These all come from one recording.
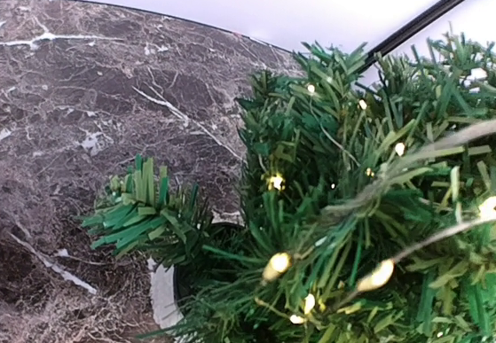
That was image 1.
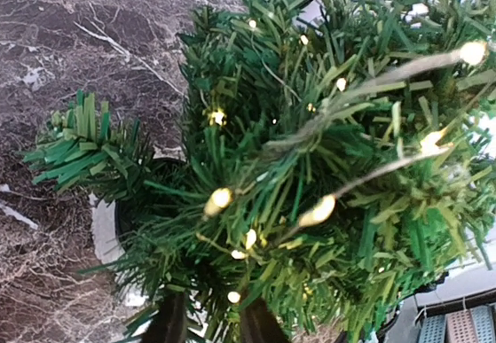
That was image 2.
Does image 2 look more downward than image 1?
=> Yes.
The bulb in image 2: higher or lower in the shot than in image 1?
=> Higher.
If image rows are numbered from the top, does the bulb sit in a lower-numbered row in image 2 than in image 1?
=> Yes.
